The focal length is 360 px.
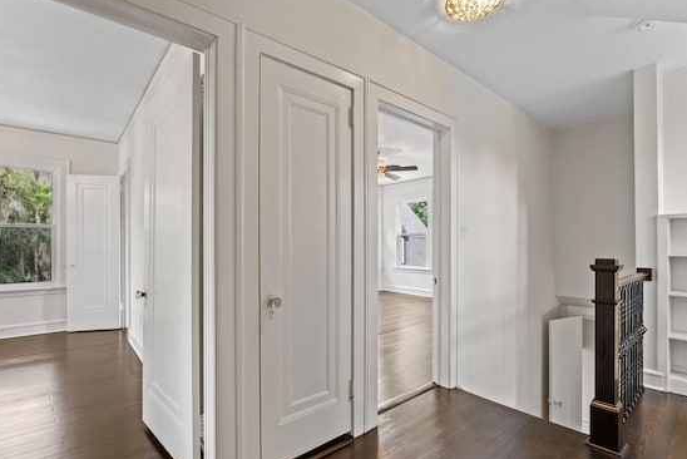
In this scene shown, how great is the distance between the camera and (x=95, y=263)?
4.77 metres

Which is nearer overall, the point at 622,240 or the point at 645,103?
the point at 645,103

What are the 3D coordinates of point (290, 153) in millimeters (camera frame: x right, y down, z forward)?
(-291, -407, 1947)

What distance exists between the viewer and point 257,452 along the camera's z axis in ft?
5.65

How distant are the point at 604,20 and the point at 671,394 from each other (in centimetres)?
291

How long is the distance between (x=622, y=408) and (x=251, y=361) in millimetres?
2379

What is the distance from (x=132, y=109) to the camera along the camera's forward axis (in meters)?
3.94

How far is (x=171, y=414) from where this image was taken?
1956 millimetres

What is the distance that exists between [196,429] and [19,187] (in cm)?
480

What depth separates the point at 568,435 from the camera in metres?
2.22

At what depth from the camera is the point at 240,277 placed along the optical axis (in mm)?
1701

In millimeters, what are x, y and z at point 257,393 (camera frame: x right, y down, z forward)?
(-430, 817, 1748)

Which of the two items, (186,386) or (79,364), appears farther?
(79,364)

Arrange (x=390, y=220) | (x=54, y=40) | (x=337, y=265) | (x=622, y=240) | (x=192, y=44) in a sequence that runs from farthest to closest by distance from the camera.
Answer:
(x=390, y=220) > (x=622, y=240) > (x=54, y=40) > (x=337, y=265) > (x=192, y=44)

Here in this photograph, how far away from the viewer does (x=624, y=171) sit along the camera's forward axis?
4179mm

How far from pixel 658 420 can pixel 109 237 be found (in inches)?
237

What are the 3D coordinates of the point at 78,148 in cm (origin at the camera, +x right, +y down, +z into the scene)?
(-370, -112, 494)

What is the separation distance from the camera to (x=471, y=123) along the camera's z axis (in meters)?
3.23

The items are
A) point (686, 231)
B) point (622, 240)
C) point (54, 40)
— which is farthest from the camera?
point (622, 240)

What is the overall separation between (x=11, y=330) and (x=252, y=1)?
519 cm

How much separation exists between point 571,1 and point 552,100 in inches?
67.6

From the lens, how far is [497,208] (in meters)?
3.53

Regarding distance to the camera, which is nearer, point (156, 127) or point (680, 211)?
point (156, 127)
